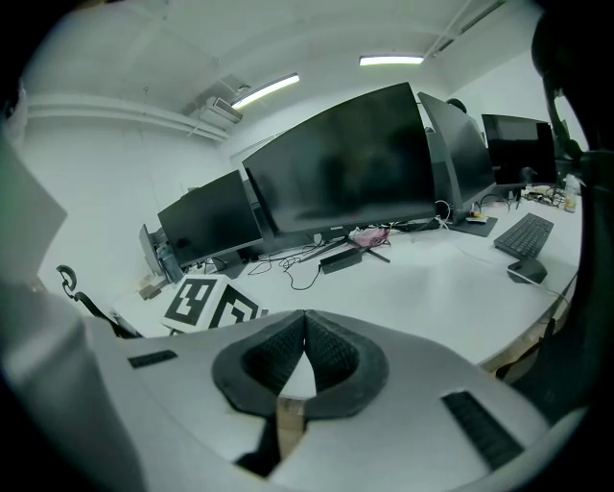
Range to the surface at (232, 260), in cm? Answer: 71 centimetres
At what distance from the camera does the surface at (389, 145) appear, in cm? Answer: 30 centimetres
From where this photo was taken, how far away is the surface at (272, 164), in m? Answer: 0.48 metres
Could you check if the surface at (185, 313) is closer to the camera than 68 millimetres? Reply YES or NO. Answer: NO
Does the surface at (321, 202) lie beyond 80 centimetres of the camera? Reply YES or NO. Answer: NO
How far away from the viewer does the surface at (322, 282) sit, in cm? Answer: 41 centimetres
